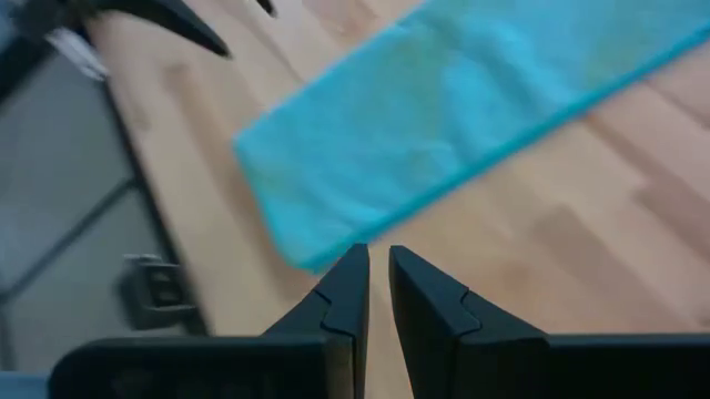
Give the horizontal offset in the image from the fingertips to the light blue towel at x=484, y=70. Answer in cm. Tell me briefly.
Maybe 8.4 centimeters to the right.
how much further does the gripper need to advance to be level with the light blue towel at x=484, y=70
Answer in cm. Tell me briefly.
It's 18.1 centimeters.
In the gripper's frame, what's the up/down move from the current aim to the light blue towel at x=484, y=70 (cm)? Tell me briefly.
Go 5.2 centimeters up.
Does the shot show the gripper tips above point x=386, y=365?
Yes.
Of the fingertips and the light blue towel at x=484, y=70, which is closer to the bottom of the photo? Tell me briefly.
The fingertips are closer to the bottom edge than the light blue towel at x=484, y=70.
